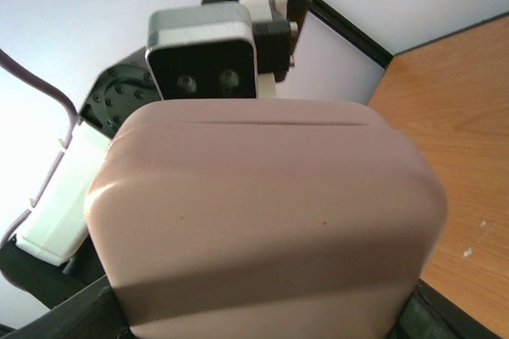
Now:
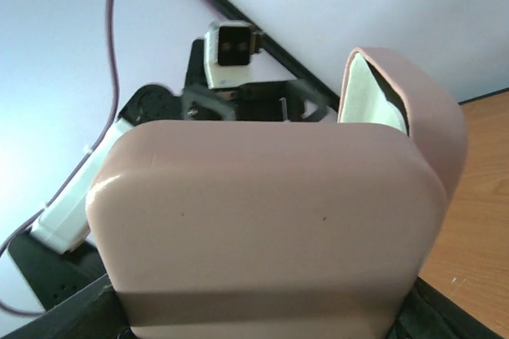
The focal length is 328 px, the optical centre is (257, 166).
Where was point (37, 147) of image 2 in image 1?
[38, 118]
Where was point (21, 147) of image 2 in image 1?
[22, 119]
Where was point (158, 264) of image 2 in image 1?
moved
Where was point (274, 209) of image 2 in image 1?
moved
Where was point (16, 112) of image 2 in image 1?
[8, 83]
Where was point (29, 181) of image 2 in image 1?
[38, 152]
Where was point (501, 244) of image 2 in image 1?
out of view
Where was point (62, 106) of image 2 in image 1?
[55, 70]
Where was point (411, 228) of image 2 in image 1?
moved
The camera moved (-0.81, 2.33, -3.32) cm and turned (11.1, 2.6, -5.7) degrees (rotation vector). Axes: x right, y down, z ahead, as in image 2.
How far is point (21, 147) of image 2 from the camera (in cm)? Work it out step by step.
In image 1: (22, 119)
Lens distortion: small
Corrected for the turn = (22, 119) rotated by (-11.1, -2.6, 5.7) degrees = (6, 158)
Disparity in x = 6 - 21 = -15 px
Pixels from centre = 6 - 257 = -251 px
Depth = (focal length * move right - pixels from centre * move ahead) / disparity = (328 * (-0.81) - (-251) * (-3.32)) / (-15) = (-265.68 - 833.32) / (-15) = -1099 / (-15) = 73.3 cm
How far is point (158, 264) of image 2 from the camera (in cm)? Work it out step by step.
In image 1: it moved, so can't triangulate
Depth ~ 6.3 cm
